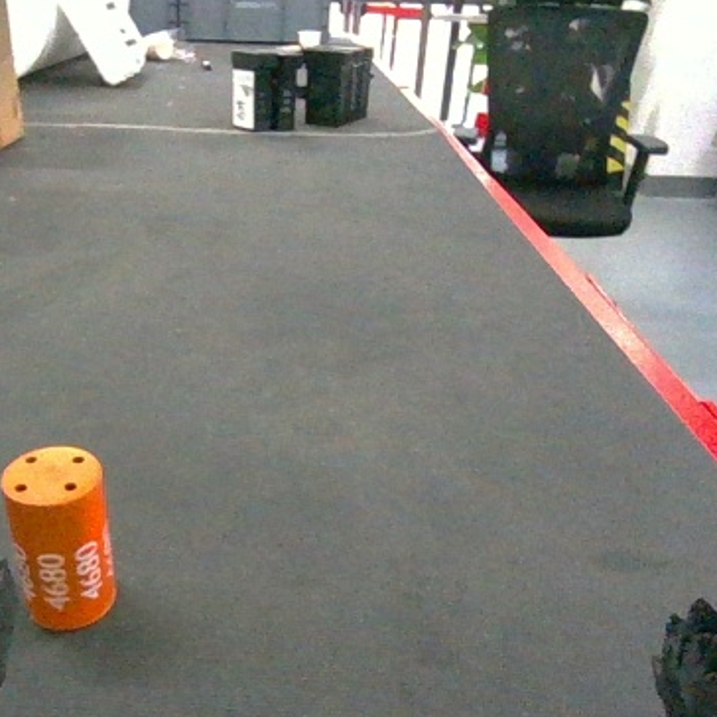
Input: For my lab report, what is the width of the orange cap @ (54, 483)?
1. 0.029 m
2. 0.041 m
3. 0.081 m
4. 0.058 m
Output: 2. 0.041 m
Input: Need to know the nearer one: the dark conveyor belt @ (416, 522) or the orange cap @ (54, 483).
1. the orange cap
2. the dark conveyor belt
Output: 1. the orange cap
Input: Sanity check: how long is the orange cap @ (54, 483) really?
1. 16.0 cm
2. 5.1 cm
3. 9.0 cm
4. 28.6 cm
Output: 3. 9.0 cm
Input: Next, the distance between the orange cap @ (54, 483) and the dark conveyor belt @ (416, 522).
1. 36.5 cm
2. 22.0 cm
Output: 2. 22.0 cm
